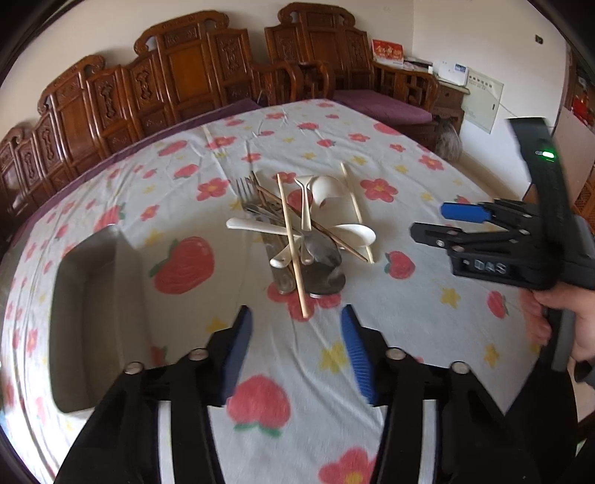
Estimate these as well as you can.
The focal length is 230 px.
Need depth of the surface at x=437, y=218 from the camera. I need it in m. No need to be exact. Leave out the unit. 0.27
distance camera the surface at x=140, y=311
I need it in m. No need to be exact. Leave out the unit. 0.19
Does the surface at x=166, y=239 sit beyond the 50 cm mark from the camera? no
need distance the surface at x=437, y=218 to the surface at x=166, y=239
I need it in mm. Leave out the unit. 360
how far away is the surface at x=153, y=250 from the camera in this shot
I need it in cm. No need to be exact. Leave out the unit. 25
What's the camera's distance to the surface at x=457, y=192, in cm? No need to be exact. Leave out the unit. 30
